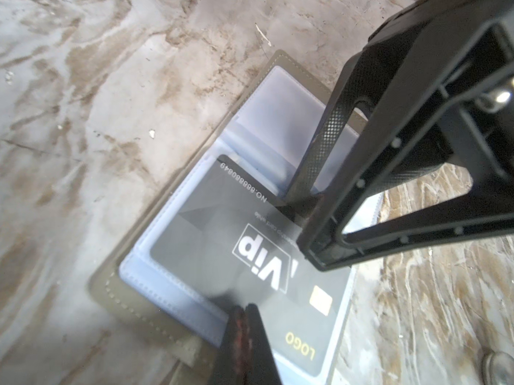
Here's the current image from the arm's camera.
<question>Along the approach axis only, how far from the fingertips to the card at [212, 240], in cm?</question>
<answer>1.7 centimeters.</answer>
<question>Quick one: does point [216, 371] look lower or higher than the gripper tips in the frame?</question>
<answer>Lower.</answer>
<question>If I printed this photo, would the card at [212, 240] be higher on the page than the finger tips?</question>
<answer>Yes.</answer>
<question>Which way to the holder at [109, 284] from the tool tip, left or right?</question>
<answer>Left.</answer>
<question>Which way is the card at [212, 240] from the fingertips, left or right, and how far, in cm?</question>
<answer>Left by 1.3 centimeters.</answer>
